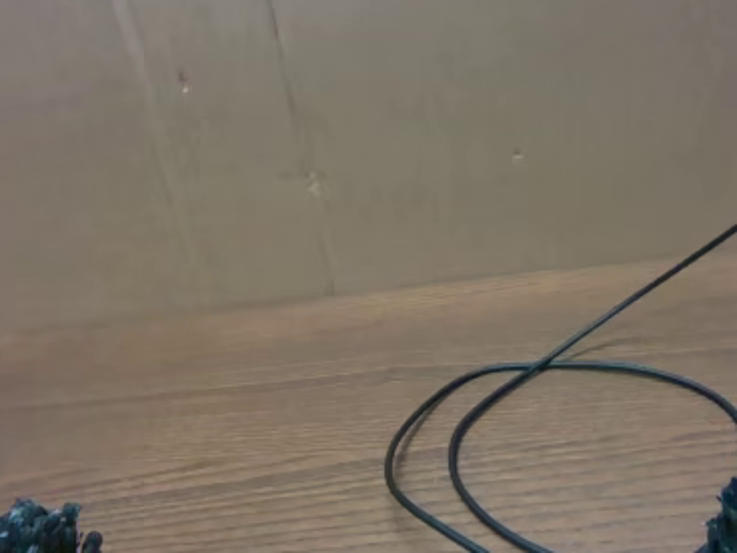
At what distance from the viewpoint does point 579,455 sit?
0.376 meters

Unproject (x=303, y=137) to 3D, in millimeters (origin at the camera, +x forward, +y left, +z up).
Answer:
(616, 60, 129)

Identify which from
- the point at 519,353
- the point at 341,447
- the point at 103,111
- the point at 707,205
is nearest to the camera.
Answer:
the point at 341,447

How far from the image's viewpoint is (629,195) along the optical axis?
0.585 meters

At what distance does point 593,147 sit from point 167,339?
44.4cm

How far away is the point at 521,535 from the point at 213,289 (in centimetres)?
45.1

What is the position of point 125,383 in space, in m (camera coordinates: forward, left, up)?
(0.581, 0.215, -0.096)

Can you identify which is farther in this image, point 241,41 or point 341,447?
point 241,41

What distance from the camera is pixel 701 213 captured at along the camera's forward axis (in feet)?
1.900

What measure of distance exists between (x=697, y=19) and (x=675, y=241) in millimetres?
191

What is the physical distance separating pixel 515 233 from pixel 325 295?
20.2cm

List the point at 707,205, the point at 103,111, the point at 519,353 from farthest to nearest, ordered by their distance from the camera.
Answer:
1. the point at 103,111
2. the point at 707,205
3. the point at 519,353

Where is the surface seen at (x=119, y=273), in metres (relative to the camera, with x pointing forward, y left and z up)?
(0.702, 0.264, 0.003)

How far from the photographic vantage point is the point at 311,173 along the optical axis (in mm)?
627

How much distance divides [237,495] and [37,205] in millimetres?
437

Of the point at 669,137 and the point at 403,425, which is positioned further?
the point at 669,137

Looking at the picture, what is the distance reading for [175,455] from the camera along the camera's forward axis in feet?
1.514

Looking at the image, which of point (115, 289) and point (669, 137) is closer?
point (669, 137)

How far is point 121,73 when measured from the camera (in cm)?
62.1

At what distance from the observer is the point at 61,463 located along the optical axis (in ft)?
1.579

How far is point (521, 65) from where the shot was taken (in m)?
0.560

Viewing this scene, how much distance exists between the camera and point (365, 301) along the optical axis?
0.643 metres

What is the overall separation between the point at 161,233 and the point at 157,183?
0.172 ft
